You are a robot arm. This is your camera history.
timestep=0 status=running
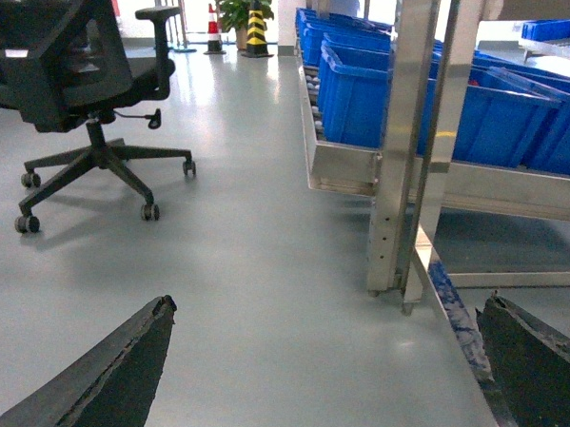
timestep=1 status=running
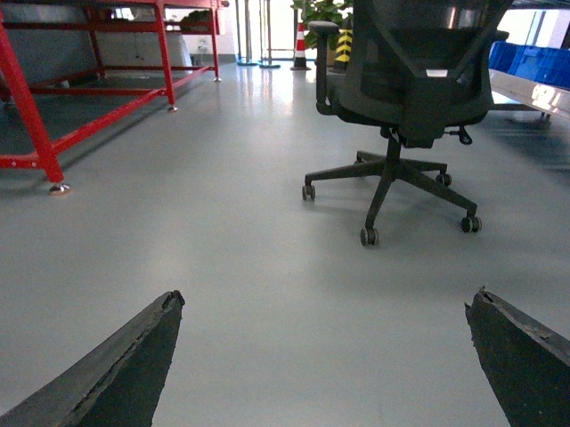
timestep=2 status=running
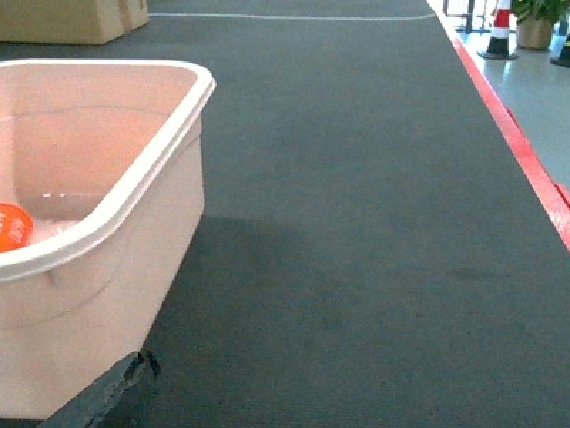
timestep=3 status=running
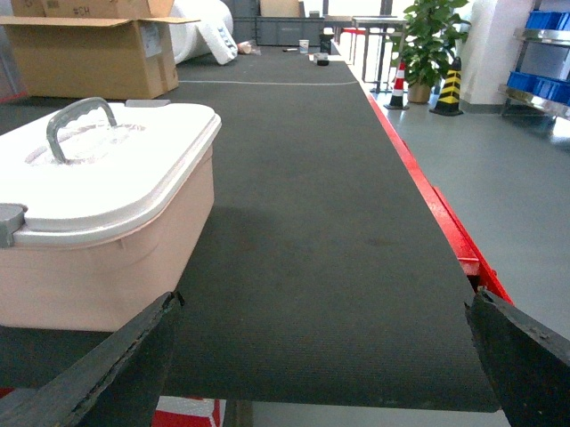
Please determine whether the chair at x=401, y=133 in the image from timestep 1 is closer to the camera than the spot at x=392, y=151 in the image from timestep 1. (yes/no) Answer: Yes
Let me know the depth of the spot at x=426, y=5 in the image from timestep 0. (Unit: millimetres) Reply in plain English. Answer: The depth is 610 millimetres.
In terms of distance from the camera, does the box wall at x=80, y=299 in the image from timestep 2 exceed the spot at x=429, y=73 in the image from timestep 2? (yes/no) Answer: No
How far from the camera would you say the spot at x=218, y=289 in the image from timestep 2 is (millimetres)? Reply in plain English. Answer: Roughly 484 millimetres from the viewpoint.
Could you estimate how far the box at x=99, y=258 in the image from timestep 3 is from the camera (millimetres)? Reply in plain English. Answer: I'd estimate 280 millimetres.
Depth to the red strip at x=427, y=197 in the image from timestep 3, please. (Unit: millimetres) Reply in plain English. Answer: The camera is 642 millimetres from the red strip at x=427, y=197 in the image from timestep 3.
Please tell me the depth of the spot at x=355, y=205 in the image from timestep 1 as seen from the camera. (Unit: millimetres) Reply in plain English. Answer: Somewhere near 1389 millimetres.
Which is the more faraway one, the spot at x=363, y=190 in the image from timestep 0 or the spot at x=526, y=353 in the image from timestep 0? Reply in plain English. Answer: I'd go with the spot at x=363, y=190 in the image from timestep 0.
